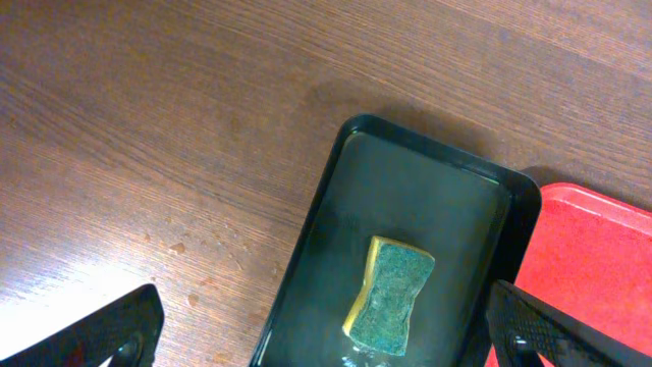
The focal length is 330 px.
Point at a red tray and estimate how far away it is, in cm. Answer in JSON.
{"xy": [585, 271], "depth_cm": 32.3}
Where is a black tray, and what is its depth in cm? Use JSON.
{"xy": [411, 192], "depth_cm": 32.3}
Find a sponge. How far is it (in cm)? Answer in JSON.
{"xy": [399, 268], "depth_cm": 29.6}
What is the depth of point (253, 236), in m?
0.32
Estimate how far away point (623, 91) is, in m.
0.34
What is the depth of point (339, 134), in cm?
28.9
